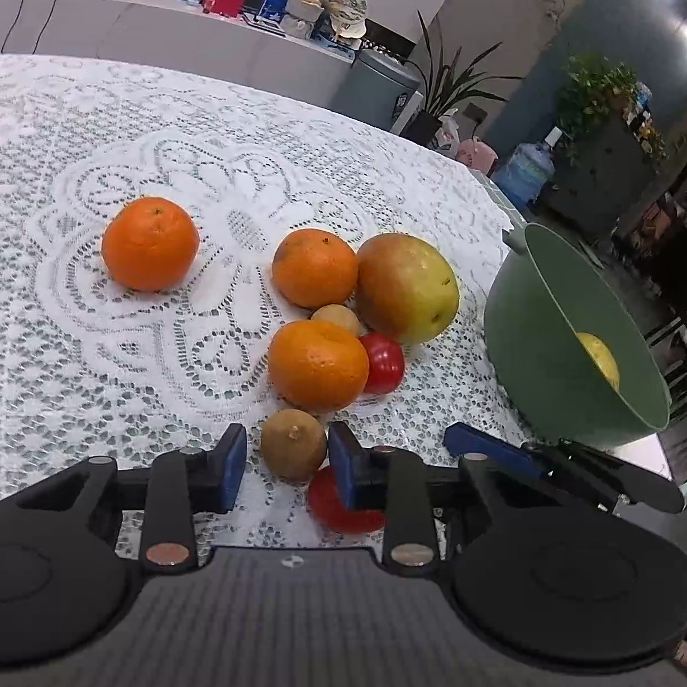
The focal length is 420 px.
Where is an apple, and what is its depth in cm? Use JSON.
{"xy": [405, 297], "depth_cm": 21.4}
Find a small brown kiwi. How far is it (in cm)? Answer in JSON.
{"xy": [294, 438], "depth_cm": 15.1}
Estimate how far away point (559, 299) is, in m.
0.344
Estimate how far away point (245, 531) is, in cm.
14.7
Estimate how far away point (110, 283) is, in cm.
19.2
